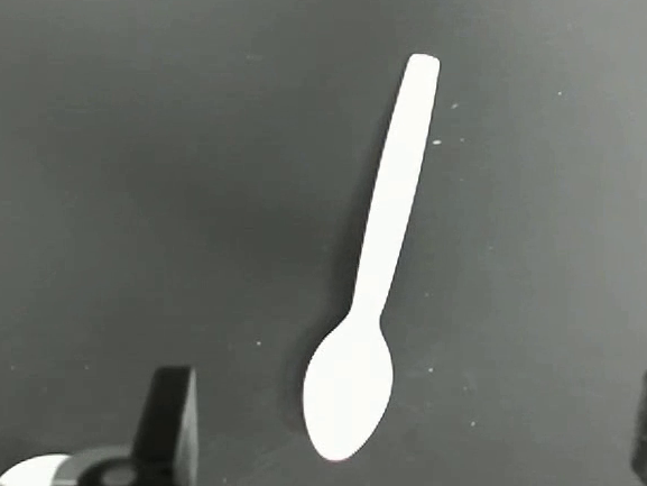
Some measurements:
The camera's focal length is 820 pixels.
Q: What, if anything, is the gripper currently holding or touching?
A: Nothing that can be seen
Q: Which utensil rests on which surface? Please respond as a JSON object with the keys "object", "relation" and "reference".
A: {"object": "white spoon", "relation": "on", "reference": "dark grey surface"}
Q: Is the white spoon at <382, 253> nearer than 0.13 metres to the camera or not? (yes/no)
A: No
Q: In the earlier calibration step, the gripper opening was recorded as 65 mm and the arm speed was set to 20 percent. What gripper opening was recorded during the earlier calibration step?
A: The gripper opening was recorded as 65 mm.
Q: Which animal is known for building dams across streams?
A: The beaver is known for building dams across streams.
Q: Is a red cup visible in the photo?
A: No, there is no red cup visible in the photo.
